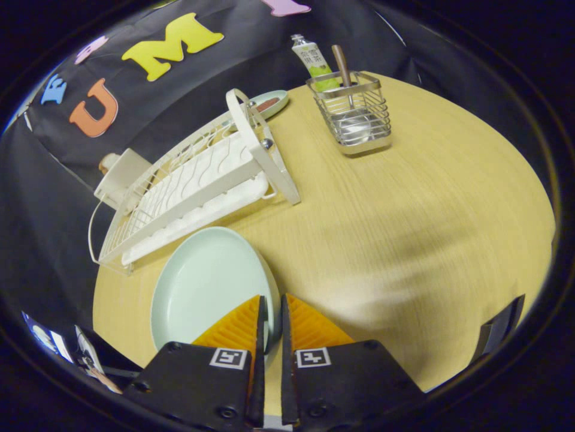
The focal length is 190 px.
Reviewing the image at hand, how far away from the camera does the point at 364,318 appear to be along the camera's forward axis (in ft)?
0.40

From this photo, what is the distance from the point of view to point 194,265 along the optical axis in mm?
211

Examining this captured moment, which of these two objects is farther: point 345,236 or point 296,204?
point 296,204

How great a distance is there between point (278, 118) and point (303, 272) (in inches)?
15.95

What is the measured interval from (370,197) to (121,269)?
54.6 cm

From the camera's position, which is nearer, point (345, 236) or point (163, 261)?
point (345, 236)

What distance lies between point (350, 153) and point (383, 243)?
136 mm

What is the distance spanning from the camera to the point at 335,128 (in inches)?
8.37

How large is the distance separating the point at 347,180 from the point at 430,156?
0.12 m

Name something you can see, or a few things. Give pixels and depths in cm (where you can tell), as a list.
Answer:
- green-labelled bottle (313, 60)
- white dish rack (196, 180): 36.0 cm
- pale green plate (205, 285): 19.1 cm
- wooden table (412, 204): 16.4 cm
- spoon (345, 72)
- white box (121, 174): 40.8 cm

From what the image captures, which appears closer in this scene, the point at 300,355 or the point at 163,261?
the point at 300,355

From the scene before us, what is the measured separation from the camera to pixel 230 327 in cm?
8.9

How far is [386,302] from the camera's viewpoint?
12.3cm

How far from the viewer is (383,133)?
200 mm

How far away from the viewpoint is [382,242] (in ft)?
0.52

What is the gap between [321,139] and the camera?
289 millimetres

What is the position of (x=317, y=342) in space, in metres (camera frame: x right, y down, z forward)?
(0.017, 0.072, 0.076)

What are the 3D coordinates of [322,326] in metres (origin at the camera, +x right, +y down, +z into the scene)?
(0.021, 0.071, 0.092)
